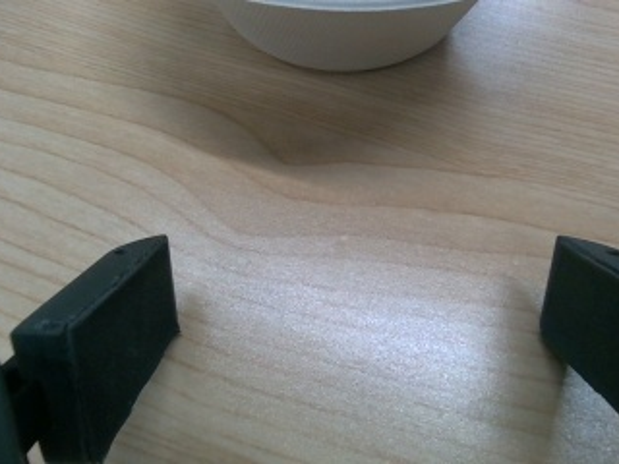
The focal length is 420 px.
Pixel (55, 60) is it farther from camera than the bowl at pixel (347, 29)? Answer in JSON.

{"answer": true}

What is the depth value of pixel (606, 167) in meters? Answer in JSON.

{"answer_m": 0.119}

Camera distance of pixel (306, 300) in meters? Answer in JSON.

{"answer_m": 0.104}

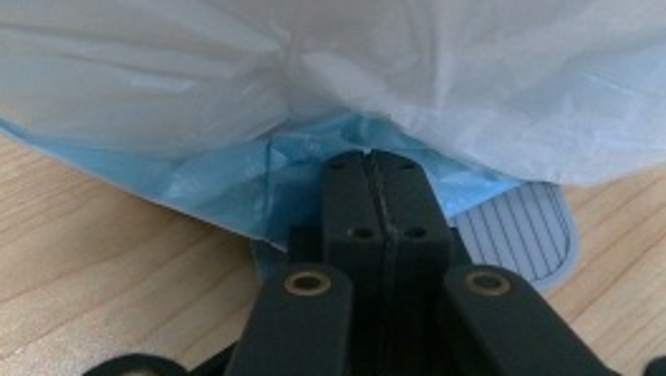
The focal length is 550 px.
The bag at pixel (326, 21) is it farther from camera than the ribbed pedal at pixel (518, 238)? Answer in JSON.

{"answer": false}

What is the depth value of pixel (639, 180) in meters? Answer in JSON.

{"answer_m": 0.143}

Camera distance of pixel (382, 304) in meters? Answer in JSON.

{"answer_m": 0.083}

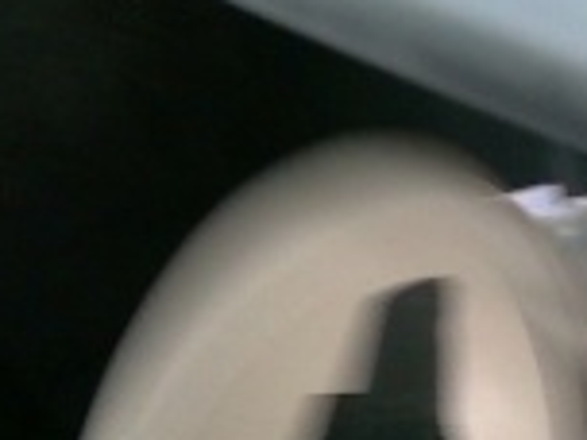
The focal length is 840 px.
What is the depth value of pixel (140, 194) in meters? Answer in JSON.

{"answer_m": 1.314}

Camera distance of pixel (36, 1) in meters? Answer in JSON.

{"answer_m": 1.194}

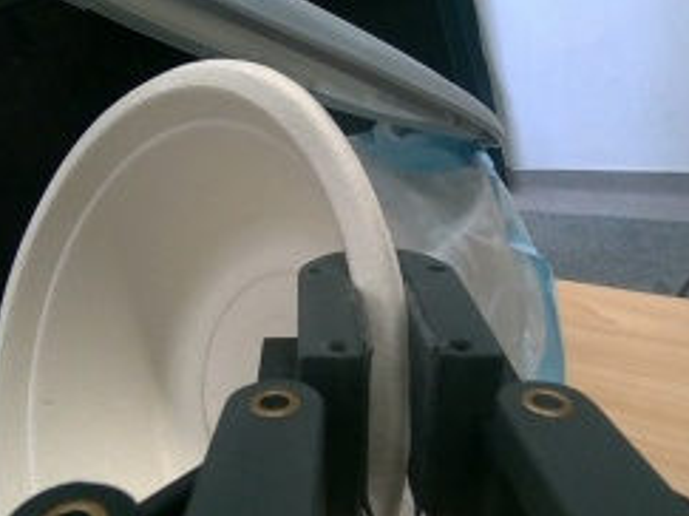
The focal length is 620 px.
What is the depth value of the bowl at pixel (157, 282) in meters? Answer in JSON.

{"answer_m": 0.200}

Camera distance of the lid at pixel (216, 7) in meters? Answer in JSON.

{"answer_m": 0.167}

